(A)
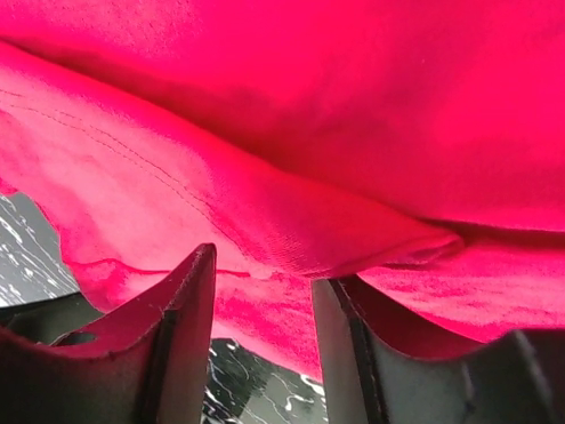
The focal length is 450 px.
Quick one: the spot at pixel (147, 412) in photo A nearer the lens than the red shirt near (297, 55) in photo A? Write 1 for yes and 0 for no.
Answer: 1
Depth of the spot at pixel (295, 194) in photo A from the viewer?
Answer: From the lens, the spot at pixel (295, 194) in photo A is about 12.5 cm away.
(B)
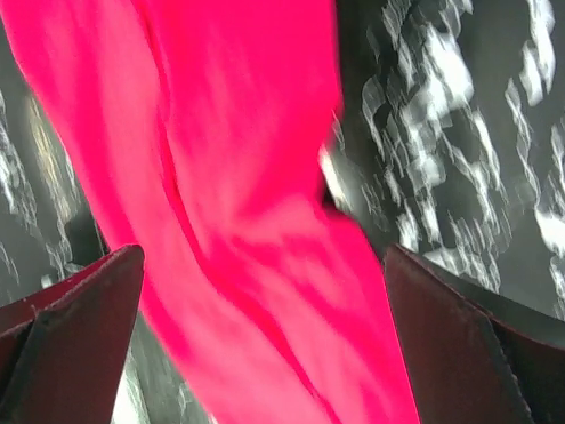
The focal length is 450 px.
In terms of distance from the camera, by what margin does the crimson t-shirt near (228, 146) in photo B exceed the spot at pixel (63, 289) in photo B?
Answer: The depth offset of the crimson t-shirt near (228, 146) in photo B relative to the spot at pixel (63, 289) in photo B is 19.2 cm.
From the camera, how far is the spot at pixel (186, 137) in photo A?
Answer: The z-distance from the camera to the spot at pixel (186, 137) in photo A is 12.9 cm.
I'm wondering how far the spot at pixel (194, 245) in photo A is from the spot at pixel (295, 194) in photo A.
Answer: The spot at pixel (194, 245) in photo A lies at a distance from the spot at pixel (295, 194) in photo A of about 7.1 cm.
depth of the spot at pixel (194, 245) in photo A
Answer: The distance from the camera to the spot at pixel (194, 245) in photo A is 18.1 cm.
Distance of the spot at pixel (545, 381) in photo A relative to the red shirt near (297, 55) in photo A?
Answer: Going straight from the red shirt near (297, 55) in photo A to the spot at pixel (545, 381) in photo A covers 8.7 cm.
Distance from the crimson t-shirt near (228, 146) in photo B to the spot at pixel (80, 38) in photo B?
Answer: The distance of the spot at pixel (80, 38) in photo B from the crimson t-shirt near (228, 146) in photo B is about 11.6 cm.
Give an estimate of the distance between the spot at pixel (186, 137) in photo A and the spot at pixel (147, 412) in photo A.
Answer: The spot at pixel (186, 137) in photo A and the spot at pixel (147, 412) in photo A are 8.1 cm apart.
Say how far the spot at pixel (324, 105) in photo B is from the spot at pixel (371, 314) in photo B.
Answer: The spot at pixel (371, 314) in photo B lies at a distance from the spot at pixel (324, 105) in photo B of about 16.8 cm.
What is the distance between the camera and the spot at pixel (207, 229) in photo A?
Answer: From where the picture was taken, the spot at pixel (207, 229) in photo A is about 16.7 cm away.
